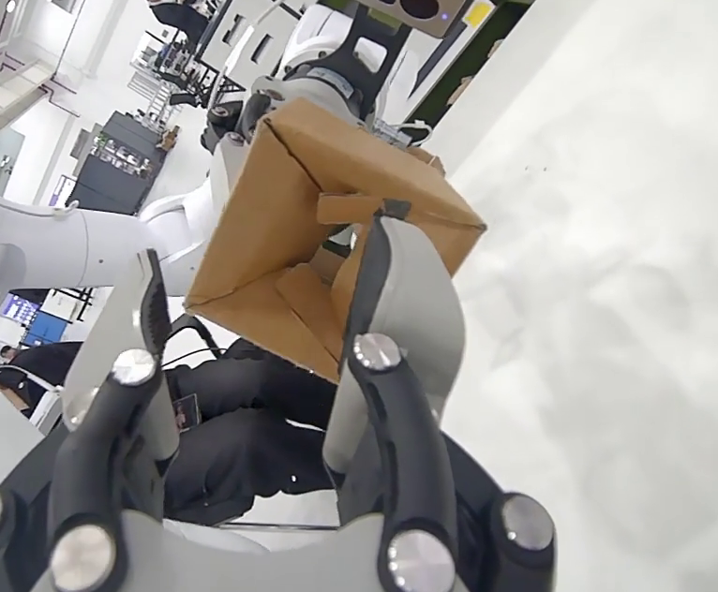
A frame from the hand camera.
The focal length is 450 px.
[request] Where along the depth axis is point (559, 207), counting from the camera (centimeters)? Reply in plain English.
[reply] Around 47.2 cm.
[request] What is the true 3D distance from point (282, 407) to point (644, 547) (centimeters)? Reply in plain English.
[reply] Best guess: 75.5 cm.
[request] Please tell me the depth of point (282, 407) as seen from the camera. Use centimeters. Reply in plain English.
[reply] Roughly 98.6 cm from the viewpoint.
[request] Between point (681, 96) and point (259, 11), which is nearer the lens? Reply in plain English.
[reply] Point (681, 96) is nearer the lens.
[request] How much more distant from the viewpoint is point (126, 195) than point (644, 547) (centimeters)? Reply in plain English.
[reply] My estimate is 443.1 cm.
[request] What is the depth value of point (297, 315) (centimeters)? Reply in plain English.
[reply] It's roughly 18.2 cm from the lens.
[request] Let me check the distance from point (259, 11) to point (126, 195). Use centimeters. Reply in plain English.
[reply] About 395.0 cm, straight-line.
